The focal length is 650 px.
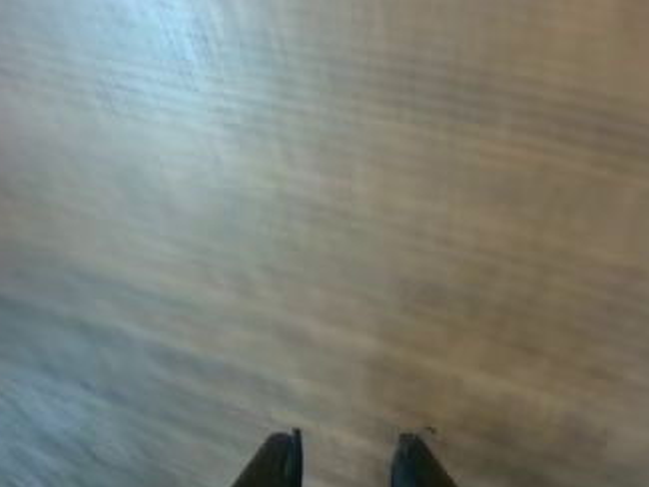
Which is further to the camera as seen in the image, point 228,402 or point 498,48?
point 228,402

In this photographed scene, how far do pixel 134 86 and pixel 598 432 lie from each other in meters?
0.102

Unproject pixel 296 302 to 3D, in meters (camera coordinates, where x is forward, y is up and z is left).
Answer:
(0.117, -0.010, 0.005)

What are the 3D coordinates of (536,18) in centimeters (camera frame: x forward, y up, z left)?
(10.0, 3.5, -3.3)

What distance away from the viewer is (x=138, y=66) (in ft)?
0.398

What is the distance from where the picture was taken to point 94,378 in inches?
5.19

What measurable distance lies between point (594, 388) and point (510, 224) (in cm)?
3.0

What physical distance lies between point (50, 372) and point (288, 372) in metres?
0.052

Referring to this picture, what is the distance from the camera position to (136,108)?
0.122m

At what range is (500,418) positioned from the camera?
10.9 centimetres

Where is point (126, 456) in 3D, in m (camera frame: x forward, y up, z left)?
(0.132, -0.042, 0.039)

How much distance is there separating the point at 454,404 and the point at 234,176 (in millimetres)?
56

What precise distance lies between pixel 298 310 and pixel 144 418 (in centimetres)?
4.0

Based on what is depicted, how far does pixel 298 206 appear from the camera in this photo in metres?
0.115

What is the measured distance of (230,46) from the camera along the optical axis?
115 mm

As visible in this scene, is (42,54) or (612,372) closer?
(612,372)

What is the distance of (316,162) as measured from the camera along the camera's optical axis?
113mm

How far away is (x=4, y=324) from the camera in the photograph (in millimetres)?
137

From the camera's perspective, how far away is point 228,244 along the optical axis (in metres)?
0.120

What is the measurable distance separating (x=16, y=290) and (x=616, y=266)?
0.115m
